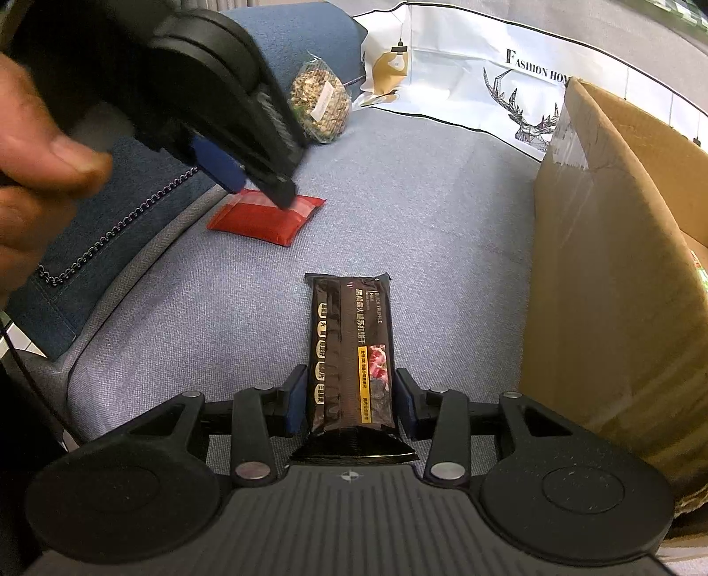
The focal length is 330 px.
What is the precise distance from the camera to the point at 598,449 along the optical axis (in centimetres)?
5.3

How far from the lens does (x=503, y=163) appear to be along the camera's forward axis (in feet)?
1.04

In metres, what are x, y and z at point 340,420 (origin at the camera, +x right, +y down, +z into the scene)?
(-0.004, 0.048, 0.123)

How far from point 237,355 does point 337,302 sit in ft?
0.22

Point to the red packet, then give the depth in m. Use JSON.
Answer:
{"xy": [261, 219], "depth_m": 0.239}

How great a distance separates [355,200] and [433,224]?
0.225 ft

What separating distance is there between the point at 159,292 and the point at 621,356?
25.7 centimetres

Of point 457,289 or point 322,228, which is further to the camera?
point 322,228

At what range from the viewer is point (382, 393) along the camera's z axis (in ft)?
0.43

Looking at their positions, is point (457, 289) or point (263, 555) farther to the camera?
point (457, 289)

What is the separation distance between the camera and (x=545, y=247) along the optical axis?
19.8 centimetres

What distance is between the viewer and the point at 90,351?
0.17 meters

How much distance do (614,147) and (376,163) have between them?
0.24 meters

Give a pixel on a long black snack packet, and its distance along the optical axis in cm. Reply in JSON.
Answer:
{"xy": [352, 350], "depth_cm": 14.6}

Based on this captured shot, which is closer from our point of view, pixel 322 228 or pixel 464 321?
pixel 464 321

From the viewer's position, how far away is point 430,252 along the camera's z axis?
0.23 metres

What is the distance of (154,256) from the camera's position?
22.7 centimetres

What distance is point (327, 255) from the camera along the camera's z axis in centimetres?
22.8

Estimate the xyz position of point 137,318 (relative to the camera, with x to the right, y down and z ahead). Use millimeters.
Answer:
(-146, 15, 194)
